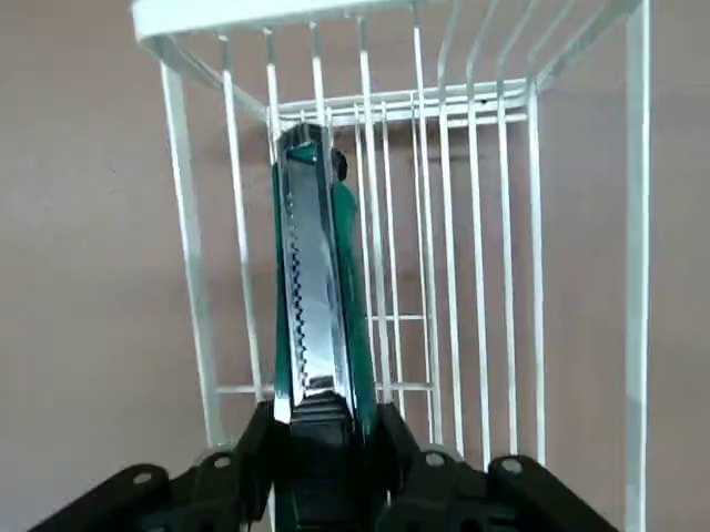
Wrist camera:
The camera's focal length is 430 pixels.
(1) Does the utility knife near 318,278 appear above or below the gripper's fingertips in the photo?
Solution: above
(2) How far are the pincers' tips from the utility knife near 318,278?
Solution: 5.2 centimeters
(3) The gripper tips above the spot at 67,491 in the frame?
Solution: yes
